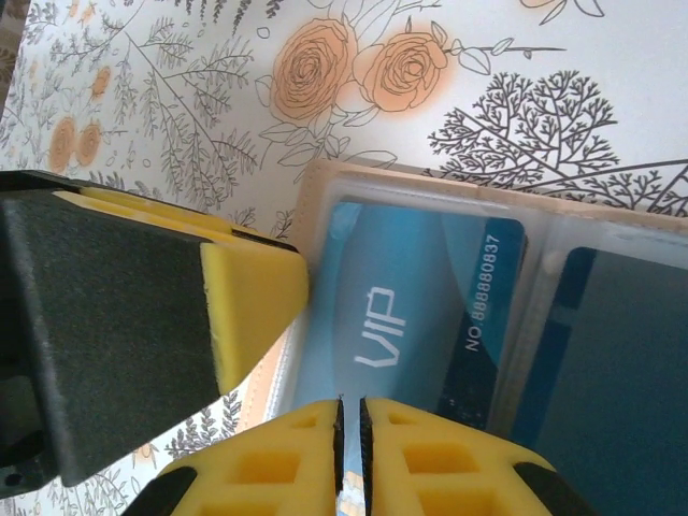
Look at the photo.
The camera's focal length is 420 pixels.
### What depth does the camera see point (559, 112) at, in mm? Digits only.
103

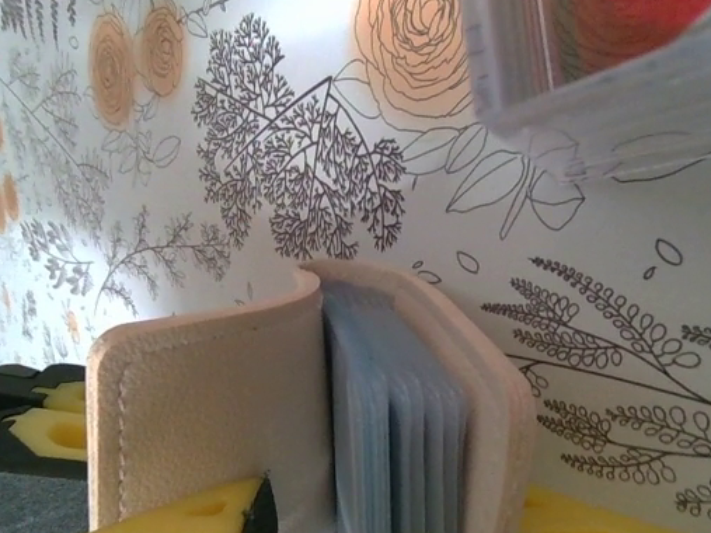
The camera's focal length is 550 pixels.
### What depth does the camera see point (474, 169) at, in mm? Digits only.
100

